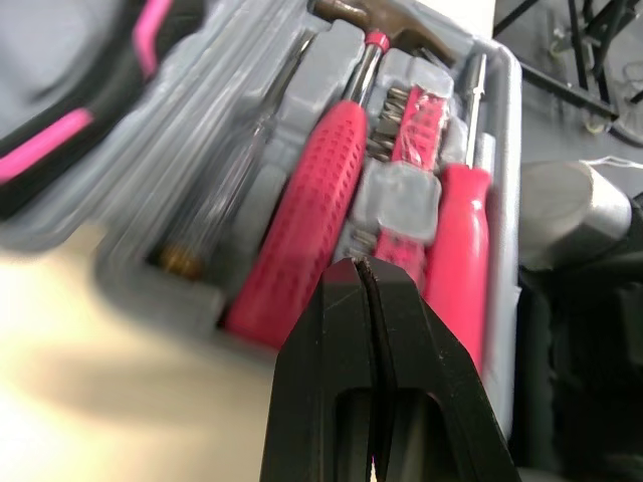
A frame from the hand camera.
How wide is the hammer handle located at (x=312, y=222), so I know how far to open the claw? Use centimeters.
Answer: 2.1 centimeters
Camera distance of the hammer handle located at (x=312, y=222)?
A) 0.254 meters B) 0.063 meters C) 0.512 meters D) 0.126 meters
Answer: D
